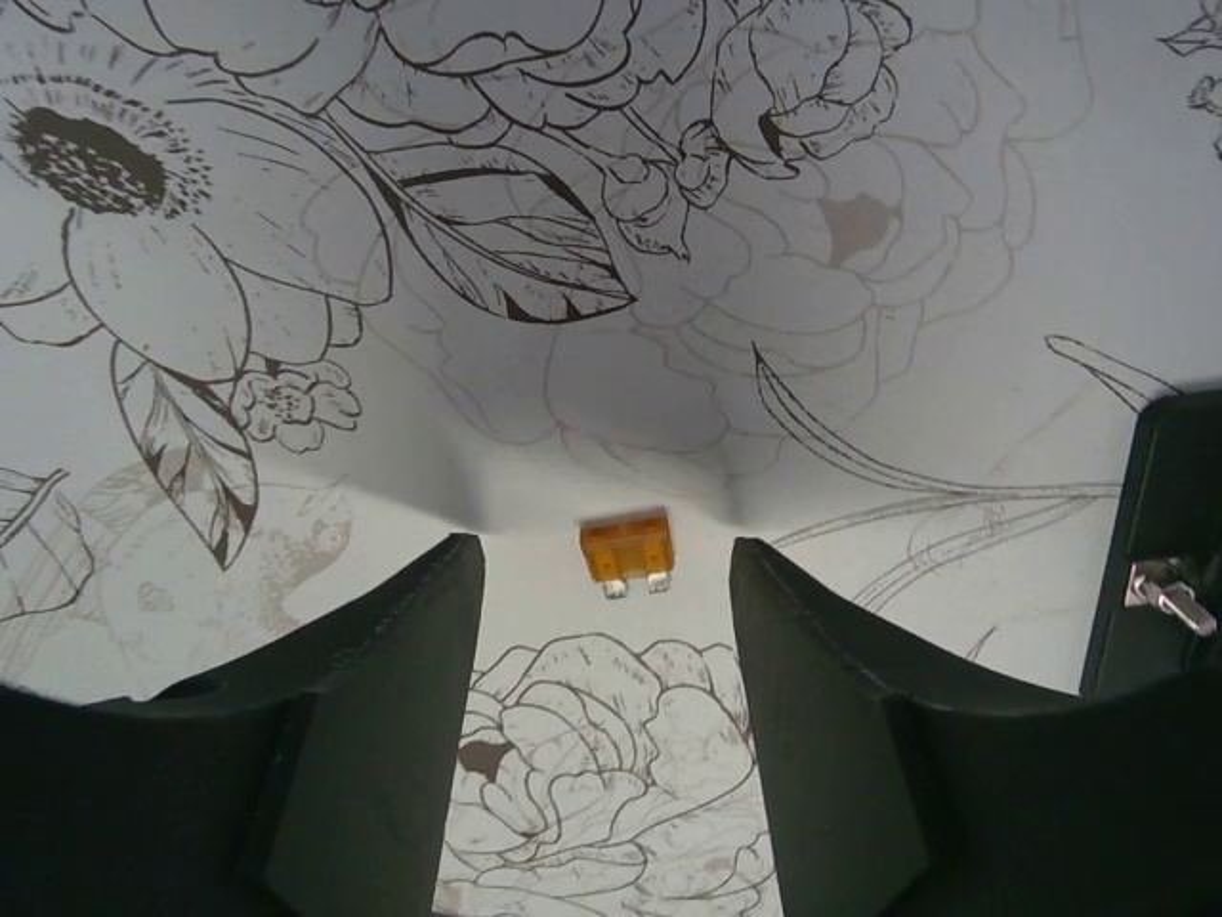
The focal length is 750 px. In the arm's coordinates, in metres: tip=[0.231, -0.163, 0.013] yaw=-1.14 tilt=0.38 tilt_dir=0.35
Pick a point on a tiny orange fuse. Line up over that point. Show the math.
Tiny orange fuse: pixel (625, 549)
Spot straight below the gripper: (580, 521)
Error right in the image ≈ 0.010 m
Error up in the image ≈ -0.006 m
Image right, in the arm's axes = (cos(yaw), sin(yaw)) = (cos(-1.14), sin(-1.14)) = (0.418, -0.909)
Image up, in the arm's axes = (-sin(yaw), cos(yaw)) = (0.909, 0.418)
Move = error right * image right + error up * image up = 0.010 * (0.418, -0.909) + (-0.006) * (0.909, 0.418) = (-0.001, -0.012) m
Target = tip + move = (0.231, -0.163) + (-0.001, -0.012) = (0.230, -0.175) m
Distance to move = sqrt((-0.001)^2 + (-0.012)^2) = 0.012 m
Lined up before moving (within 0.02 m)? 0.012 < 0.02, so yes
